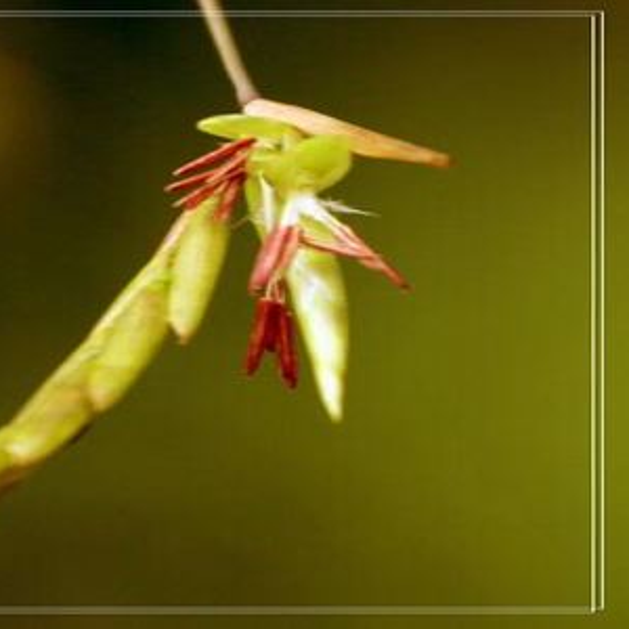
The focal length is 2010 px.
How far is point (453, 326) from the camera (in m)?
0.148
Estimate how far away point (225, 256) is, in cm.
14.2
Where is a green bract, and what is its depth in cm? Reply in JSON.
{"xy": [250, 128], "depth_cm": 13.8}
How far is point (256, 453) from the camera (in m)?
0.148
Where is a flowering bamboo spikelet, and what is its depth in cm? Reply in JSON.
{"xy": [149, 313], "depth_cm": 14.0}
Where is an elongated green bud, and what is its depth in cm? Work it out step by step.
Pixel: (321, 317)
Edge pixels: (307, 219), (336, 420)
Size in pixels = √((336 - 307)² + (420 - 219)²) = 203 px
Actual size ≈ 1.4 cm
Depth = focal length × actual size / size in pixels = 2010 × 1.4 / 203 = 13.9 cm
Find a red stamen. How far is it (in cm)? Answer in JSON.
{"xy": [359, 254], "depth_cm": 13.8}
